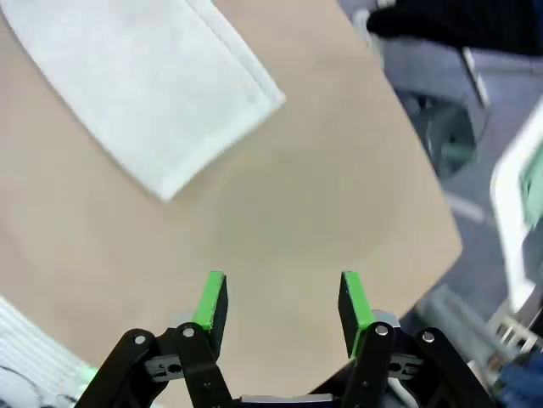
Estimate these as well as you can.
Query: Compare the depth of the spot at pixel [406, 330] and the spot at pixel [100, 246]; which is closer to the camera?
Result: the spot at pixel [100, 246]
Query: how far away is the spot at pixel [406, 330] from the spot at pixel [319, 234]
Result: 1890 mm
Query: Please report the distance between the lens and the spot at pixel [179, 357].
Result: 91 mm
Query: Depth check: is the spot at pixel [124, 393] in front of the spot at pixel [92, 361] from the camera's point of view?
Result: yes
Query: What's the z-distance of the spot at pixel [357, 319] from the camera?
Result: 110 mm
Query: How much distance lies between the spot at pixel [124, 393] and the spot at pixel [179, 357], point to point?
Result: 23 mm
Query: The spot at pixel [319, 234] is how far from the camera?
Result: 404 mm
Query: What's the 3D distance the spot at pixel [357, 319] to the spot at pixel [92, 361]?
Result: 437 mm
